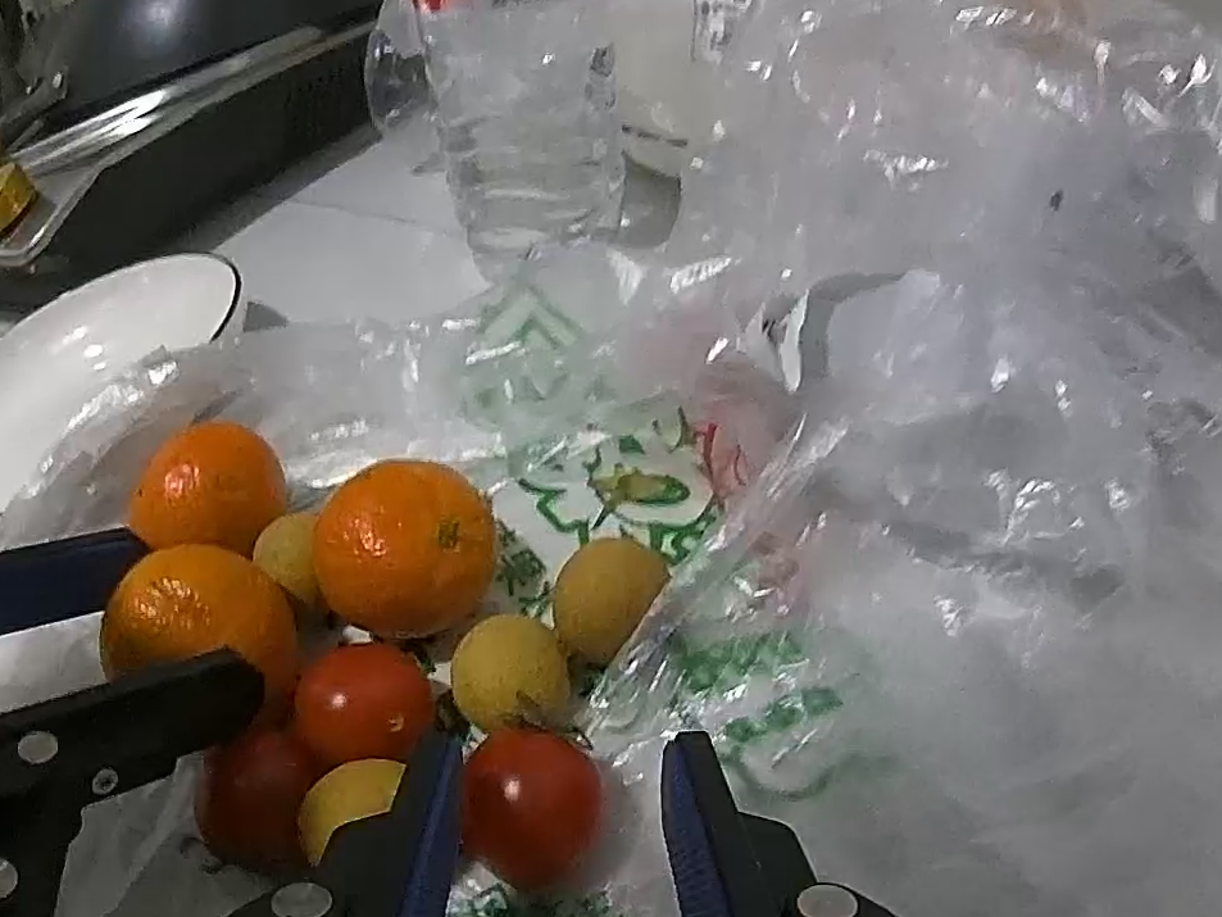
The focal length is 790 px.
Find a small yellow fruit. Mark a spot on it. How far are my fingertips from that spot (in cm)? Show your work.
Where the fingertips would meet: pixel (566, 762), depth ≈ 12.9 cm
Small yellow fruit: pixel (509, 677), depth ≈ 14.7 cm
Ahead = object depth - fingertip depth = 14.7 - 12.9 = 1.8 cm
Right of the fingertips ≈ -1.1 cm
Down from the fingertips ≈ -1.2 cm
Total distance = sqrt(ahead^2 + right^2 + down^2) = sqrt(1.8^2 + (-1.1)^2 + (-1.2)^2) = 2.4 cm
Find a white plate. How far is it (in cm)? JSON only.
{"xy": [4, 411], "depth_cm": 28.9}
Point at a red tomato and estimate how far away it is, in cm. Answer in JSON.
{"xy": [531, 793], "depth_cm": 12.6}
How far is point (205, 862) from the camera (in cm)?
14.6
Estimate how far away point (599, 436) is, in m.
0.215
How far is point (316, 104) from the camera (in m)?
0.443
